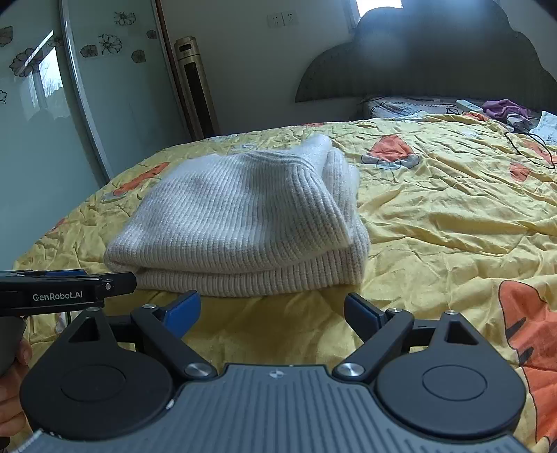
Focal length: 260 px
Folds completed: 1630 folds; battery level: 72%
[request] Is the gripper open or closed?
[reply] The gripper is open.
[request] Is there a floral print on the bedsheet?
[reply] Yes, there is.
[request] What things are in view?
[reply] Bed, floral sheet, folded grey fabric item, headboard, black gripper
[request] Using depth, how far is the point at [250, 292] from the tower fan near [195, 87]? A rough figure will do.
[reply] 55 in
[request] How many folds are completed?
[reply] 1630 folds
